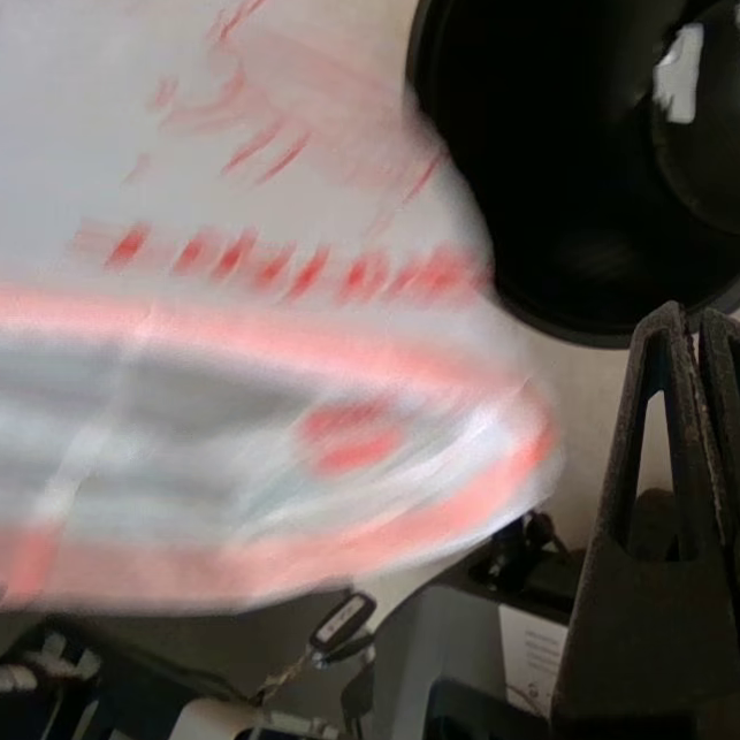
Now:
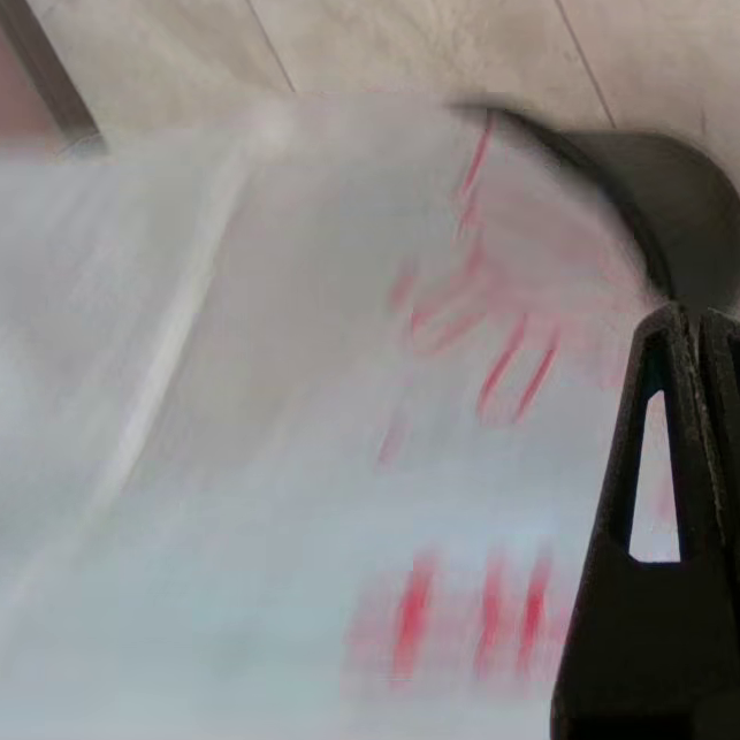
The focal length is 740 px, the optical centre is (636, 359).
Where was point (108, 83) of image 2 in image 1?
out of view
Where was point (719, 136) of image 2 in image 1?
out of view
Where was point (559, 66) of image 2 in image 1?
out of view
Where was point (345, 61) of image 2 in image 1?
out of view
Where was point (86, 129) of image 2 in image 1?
out of view
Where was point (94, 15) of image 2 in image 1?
out of view
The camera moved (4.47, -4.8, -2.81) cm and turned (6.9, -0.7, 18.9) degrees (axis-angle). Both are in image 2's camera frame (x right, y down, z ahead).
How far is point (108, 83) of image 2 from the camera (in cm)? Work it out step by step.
In image 1: out of view, so can't triangulate
Depth ≈ 82.8 cm
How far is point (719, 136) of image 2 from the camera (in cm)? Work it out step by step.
In image 1: out of view, so can't triangulate
Depth ≈ 59.3 cm
